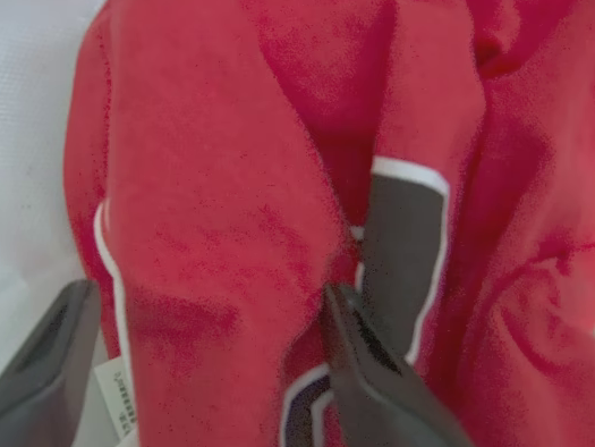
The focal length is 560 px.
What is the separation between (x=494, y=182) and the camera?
4.15 inches

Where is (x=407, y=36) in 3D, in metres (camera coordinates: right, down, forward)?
(0.018, -0.031, 0.100)

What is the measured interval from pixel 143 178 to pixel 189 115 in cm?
1.4

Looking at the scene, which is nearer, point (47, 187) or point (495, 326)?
point (495, 326)

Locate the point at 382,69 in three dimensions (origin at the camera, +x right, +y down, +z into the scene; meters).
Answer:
(0.015, -0.027, 0.104)

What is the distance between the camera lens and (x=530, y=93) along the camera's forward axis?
10.6 cm

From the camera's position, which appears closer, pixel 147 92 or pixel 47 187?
pixel 147 92

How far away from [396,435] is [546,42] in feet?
0.248

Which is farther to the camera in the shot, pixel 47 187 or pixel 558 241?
pixel 47 187

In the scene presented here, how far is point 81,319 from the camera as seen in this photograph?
0.290ft

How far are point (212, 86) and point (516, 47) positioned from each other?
5.6 centimetres

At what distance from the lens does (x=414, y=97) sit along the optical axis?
98 mm

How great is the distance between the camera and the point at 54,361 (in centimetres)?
7.7

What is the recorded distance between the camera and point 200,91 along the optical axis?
9.5cm

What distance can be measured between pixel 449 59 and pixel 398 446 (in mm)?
66

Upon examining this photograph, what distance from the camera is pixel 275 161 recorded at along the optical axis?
9.8 centimetres

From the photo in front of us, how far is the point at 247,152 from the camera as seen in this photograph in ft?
0.316

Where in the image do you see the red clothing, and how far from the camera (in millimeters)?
[239,161], 95 millimeters
